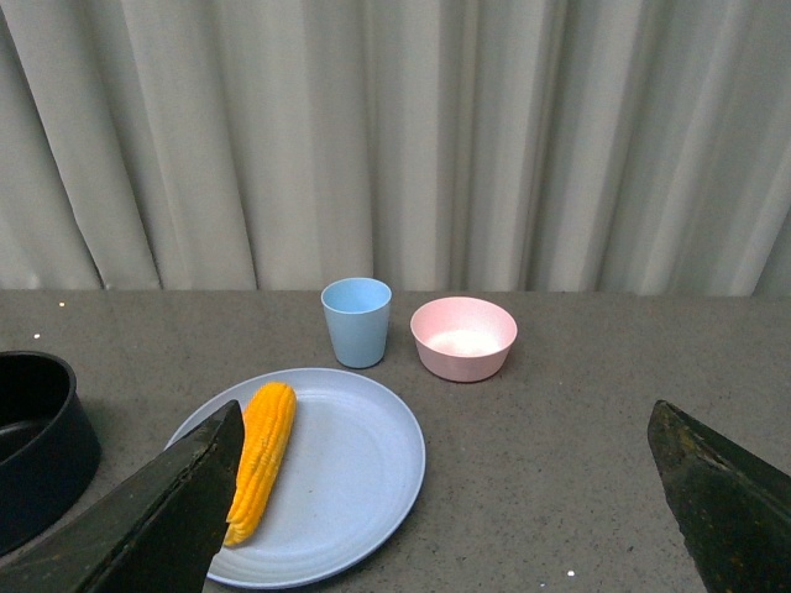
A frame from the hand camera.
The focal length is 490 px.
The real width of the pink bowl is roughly 4.5 in.
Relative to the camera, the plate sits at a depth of 16.6 in.
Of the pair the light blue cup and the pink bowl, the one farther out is the pink bowl.
